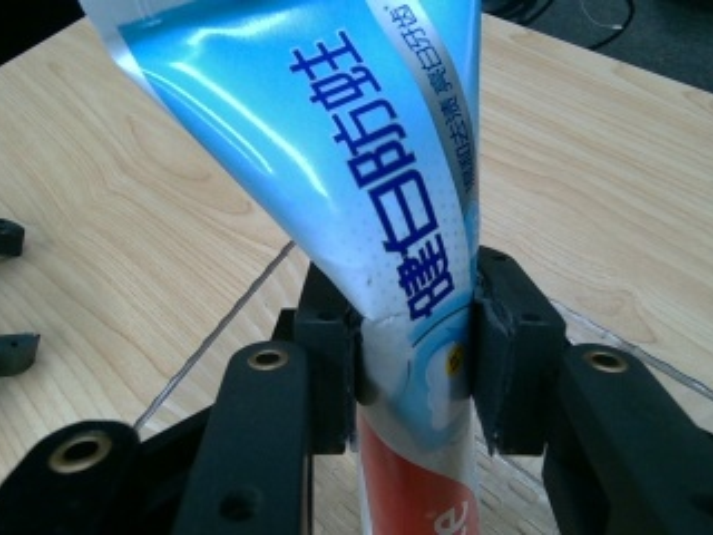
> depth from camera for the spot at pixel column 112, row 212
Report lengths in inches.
11.8in
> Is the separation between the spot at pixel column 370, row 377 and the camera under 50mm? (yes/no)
No
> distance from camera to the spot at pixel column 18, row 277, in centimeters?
28.4cm
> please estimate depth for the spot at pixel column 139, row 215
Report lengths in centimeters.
29.6cm
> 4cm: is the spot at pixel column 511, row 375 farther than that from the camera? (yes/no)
Yes
